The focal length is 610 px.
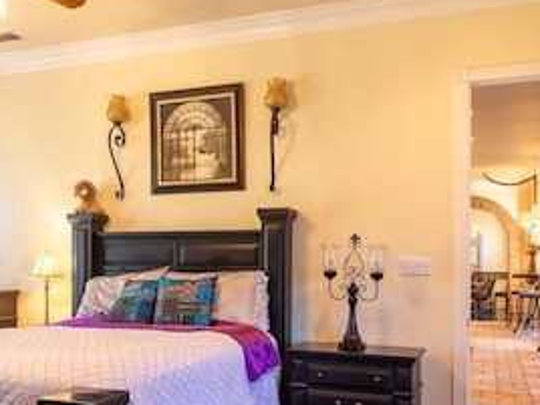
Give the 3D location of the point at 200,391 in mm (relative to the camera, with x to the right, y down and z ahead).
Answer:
(-303, 827, 2584)

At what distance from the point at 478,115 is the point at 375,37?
3735 mm

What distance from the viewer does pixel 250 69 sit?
4.39 meters

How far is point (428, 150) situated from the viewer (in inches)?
154

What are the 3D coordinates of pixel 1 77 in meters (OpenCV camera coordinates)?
(-2.21, -1.00, 5.14)

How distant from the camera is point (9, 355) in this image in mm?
2440

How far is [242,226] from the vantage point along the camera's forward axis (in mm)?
4292

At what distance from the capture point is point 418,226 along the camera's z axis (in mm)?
3889

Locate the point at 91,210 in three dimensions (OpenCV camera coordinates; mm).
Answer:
(-1352, 74, 4637)

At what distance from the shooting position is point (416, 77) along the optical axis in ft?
13.1

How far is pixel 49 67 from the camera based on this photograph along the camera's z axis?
499 cm

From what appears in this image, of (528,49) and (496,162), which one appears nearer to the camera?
(528,49)

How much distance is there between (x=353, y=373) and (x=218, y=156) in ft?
5.92

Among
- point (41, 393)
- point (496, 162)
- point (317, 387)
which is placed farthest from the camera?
point (496, 162)

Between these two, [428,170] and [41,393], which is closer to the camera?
[41,393]

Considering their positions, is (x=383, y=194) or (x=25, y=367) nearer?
(x=25, y=367)

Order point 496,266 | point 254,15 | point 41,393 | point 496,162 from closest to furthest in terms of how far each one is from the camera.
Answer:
point 41,393, point 254,15, point 496,162, point 496,266

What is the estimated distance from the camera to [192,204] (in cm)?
447

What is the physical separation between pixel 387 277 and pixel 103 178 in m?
2.28

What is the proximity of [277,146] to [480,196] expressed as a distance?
10.6 meters

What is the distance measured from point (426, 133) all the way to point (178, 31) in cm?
191

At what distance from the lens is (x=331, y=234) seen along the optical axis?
13.4 ft

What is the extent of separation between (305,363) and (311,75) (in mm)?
1909
